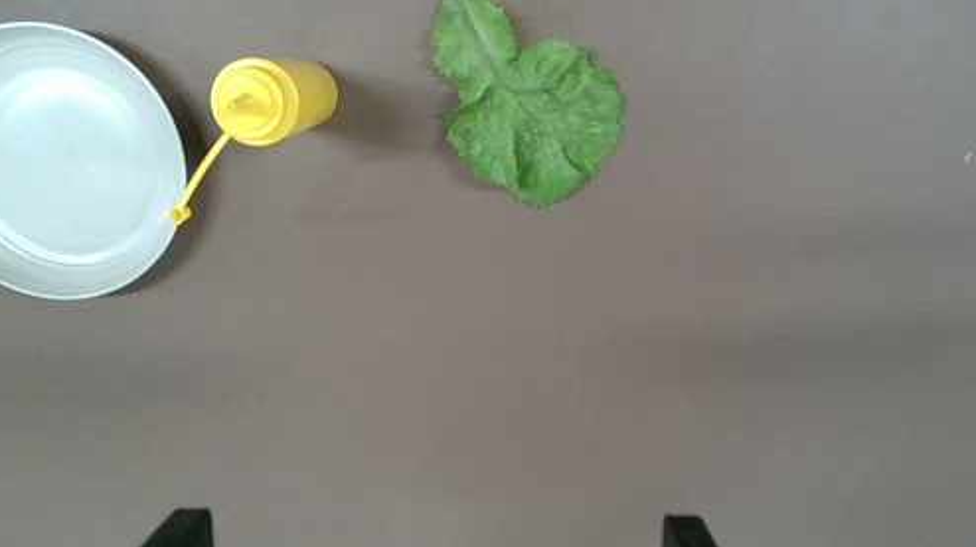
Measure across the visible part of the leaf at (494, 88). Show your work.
True size ≈ 14.4 cm
Opposite edges: (432, 47), (602, 160)
Size in pixels = √((602 − 432)² + (160 − 47)²) = 204 px
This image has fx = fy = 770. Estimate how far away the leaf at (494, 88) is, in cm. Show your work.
Depth = focal length × true size / size in pixels = 770 × 14.4 / 204 = 54.4 cm
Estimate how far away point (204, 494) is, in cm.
63.0
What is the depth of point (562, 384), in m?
0.601
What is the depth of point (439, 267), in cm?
58.1
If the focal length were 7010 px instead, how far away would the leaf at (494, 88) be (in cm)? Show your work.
Depth = focal length × true size / size in pixels = 7010 × 14.4 / 204 = 494.8 cm
